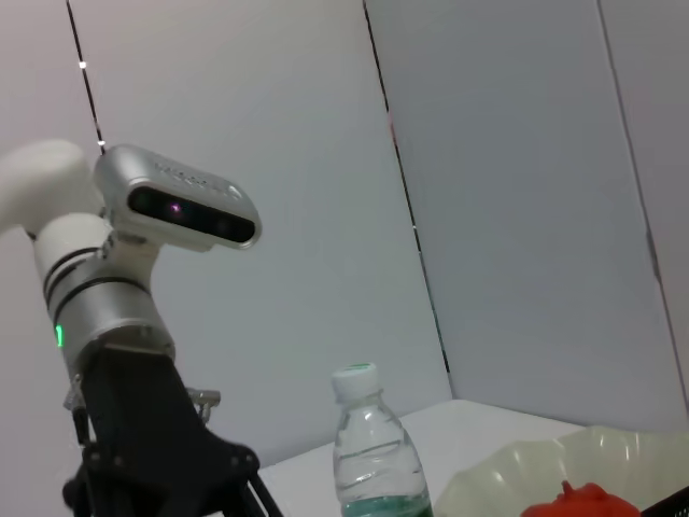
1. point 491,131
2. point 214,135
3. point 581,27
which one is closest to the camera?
point 581,27

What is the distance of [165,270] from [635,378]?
58.0 cm

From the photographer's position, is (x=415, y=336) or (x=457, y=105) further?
(x=415, y=336)

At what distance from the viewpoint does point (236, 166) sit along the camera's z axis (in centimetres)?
90.4

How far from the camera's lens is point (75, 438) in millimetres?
808

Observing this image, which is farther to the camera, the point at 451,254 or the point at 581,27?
the point at 451,254

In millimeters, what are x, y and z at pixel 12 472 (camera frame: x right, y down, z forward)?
(-398, 248, 770)

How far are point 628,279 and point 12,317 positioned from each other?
0.699 m

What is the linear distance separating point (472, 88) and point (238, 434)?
54.5cm

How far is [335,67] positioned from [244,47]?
0.134 m

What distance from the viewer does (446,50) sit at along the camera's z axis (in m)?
0.842

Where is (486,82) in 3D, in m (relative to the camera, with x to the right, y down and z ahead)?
(0.160, -0.213, 0.785)

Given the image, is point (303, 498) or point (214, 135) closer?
point (303, 498)

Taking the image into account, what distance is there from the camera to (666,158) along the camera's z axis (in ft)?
1.941

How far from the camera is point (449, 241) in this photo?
3.019 feet

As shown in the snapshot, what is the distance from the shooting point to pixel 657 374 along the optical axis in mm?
648

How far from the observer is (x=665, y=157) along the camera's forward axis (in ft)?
1.944

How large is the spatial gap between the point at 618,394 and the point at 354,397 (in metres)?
0.392

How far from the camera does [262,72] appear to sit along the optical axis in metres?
0.927

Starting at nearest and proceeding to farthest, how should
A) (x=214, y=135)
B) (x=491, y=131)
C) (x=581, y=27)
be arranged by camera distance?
(x=581, y=27)
(x=491, y=131)
(x=214, y=135)

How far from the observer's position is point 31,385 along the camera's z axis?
0.795 m

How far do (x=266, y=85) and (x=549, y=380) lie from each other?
1.805 ft

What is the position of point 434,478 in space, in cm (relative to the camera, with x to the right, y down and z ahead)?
(8.7, 23.2, 69.6)
